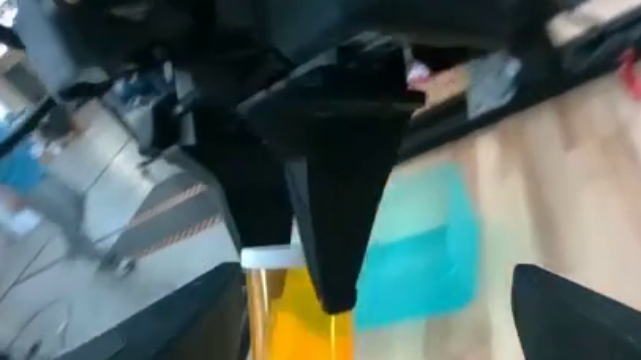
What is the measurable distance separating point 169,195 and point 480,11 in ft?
12.619

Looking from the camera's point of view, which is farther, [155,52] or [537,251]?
[537,251]

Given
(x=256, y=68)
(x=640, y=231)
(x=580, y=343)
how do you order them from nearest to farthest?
(x=580, y=343), (x=256, y=68), (x=640, y=231)

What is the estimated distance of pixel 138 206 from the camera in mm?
4062

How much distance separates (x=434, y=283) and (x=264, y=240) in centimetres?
23.0

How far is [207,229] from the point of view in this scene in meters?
2.958

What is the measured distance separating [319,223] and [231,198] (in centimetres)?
6.1

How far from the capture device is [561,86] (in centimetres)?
53.8

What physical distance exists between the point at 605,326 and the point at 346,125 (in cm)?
10.7

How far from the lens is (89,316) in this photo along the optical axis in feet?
10.040

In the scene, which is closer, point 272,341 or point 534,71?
point 272,341

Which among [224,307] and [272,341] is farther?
[272,341]

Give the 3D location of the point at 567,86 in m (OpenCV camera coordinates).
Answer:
(0.262, -0.099, 0.537)

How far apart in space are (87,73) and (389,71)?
0.088 metres

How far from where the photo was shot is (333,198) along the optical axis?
166 mm

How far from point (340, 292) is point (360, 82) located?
2.75 inches

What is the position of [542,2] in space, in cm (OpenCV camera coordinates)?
(21.8, -17.4, 50.0)

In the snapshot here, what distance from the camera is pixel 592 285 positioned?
0.358 metres

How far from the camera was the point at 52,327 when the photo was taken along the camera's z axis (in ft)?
10.721

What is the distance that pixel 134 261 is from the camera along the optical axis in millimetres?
3299

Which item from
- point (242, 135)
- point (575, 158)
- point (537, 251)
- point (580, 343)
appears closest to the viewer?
point (580, 343)

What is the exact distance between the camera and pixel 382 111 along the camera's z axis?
16.7cm

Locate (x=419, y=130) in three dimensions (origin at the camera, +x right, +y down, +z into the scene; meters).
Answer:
(0.125, -0.062, 0.646)
